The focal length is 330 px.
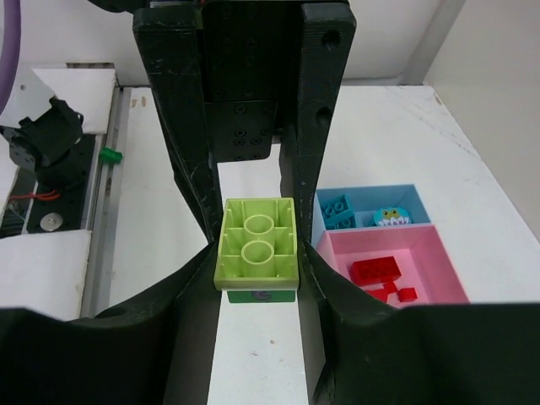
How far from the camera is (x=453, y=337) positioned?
3.2 cm

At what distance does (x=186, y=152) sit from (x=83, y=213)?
43.5 centimetres

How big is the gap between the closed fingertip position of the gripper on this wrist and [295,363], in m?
0.327

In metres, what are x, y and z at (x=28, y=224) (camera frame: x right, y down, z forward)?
(-0.356, 0.029, 0.482)

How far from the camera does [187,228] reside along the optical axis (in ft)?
1.684

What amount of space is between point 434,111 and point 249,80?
720mm

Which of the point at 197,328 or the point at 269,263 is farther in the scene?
the point at 269,263

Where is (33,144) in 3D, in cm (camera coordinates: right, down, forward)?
(-29.9, -7.6, 41.4)

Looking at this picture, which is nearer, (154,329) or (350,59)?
(154,329)

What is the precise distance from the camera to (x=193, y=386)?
8.9 cm

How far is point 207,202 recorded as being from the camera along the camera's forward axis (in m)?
0.158

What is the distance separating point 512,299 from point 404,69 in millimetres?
638

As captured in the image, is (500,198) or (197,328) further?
(500,198)

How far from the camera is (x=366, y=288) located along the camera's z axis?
1.562ft

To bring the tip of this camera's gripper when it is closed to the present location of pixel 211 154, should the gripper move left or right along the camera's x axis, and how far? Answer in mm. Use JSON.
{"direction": "left", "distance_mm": 23}

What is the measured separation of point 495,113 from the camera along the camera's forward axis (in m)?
0.638

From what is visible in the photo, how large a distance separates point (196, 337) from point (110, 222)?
1.548 ft

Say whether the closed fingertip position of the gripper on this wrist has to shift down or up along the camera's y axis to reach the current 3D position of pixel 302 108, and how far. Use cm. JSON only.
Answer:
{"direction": "up", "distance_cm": 6.2}

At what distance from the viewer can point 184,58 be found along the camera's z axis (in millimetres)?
127

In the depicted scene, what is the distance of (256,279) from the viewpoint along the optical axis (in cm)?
12.3

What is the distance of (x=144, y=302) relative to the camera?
0.266ft

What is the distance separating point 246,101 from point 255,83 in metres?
0.011

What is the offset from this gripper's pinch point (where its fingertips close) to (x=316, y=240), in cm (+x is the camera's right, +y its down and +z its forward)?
(7.0, 3.2, 33.4)

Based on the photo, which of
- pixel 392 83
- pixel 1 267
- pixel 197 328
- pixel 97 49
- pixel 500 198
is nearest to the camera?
pixel 197 328

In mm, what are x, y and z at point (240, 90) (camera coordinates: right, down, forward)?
(-16, -56, 165)

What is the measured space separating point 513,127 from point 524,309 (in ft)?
2.372

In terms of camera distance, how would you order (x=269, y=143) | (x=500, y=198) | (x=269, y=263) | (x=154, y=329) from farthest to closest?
(x=500, y=198), (x=269, y=143), (x=269, y=263), (x=154, y=329)
